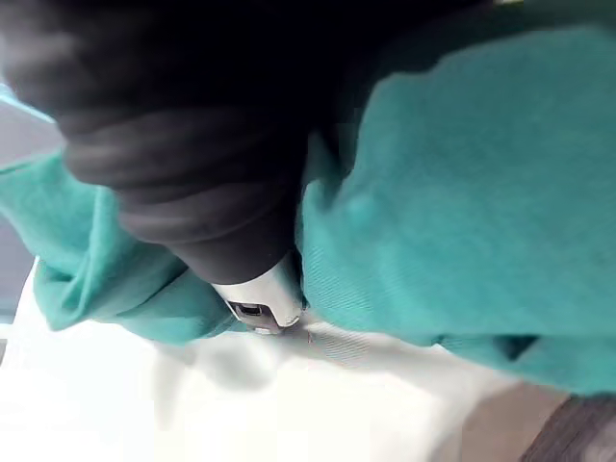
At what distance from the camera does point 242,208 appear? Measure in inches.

Around 2.4 inches

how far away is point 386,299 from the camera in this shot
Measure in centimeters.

Around 6.0 centimeters

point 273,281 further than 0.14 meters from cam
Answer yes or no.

No

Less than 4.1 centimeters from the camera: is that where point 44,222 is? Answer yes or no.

No

